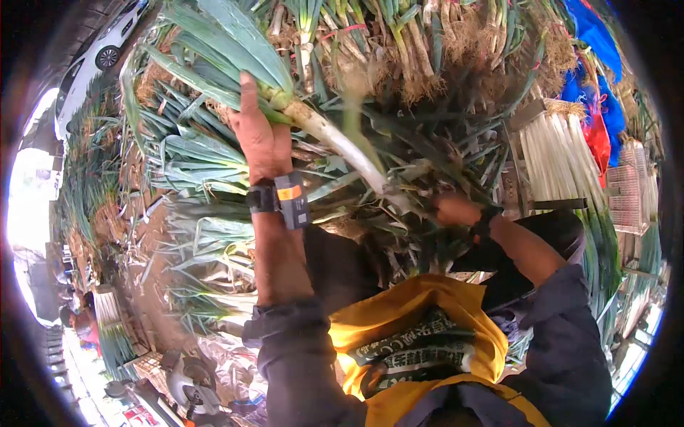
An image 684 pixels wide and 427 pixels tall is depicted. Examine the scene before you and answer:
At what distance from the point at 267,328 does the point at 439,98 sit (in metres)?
0.75

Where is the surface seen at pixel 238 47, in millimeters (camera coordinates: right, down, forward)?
(-142, -224, 210)

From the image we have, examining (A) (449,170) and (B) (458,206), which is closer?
(B) (458,206)

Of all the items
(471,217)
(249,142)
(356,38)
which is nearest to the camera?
(249,142)

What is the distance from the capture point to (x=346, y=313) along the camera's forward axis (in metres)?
0.36

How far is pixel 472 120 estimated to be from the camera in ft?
2.34

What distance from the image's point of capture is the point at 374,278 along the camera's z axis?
2.278ft

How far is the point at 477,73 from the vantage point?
60.0cm

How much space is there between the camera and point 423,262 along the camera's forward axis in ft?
2.22

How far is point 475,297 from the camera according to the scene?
35.1 cm

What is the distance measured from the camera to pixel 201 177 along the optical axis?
25.12 inches

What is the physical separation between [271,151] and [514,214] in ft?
2.99

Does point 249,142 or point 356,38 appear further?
point 356,38

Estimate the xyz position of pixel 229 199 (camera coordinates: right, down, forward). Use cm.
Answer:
(-40.2, -4.3, 70.6)

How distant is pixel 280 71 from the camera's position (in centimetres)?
25.3

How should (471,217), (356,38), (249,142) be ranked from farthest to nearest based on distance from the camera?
(356,38), (471,217), (249,142)

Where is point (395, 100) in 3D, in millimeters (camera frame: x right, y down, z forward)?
(171, -363, 640)

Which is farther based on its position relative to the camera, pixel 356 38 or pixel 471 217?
pixel 356 38

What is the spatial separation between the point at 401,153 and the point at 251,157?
0.49 metres

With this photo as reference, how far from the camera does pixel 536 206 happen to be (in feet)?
1.53

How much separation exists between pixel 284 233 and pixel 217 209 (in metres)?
0.57

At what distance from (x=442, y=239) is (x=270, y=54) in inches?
25.02

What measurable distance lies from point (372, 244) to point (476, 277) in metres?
0.46
